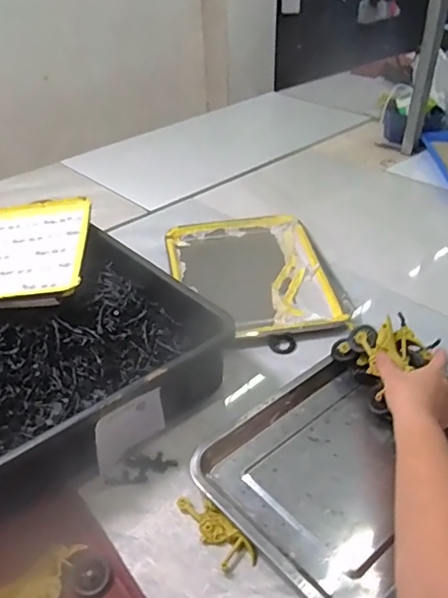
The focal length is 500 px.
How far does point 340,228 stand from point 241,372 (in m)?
0.55

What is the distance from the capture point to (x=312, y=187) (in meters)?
1.21

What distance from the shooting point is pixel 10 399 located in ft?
2.03

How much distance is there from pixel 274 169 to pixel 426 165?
355mm

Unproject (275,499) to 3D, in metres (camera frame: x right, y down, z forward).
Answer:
(0.056, 0.219, 0.525)

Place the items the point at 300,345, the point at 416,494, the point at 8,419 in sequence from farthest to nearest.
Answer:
the point at 300,345 > the point at 8,419 > the point at 416,494

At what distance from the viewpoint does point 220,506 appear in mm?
504

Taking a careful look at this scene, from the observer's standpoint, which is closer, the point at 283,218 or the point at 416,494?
the point at 416,494

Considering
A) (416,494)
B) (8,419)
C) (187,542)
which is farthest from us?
(8,419)

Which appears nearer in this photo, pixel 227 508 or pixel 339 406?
pixel 227 508

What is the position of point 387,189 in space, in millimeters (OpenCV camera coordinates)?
(378, -246, 1204)

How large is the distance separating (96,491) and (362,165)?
1057 millimetres

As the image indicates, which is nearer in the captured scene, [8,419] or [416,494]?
[416,494]

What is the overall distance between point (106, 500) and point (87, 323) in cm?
26.2

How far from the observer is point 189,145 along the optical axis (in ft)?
5.20

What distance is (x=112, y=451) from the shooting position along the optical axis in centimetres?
55.3

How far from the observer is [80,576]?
43.8cm

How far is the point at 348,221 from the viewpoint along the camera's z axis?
1132 mm

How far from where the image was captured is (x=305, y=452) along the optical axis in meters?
0.57

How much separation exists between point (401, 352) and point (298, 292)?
10.30 inches

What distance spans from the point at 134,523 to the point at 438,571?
0.29 m

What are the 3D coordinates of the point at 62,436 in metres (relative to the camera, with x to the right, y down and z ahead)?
(-0.160, 0.137, 0.483)

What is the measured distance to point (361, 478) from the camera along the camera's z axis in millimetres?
533
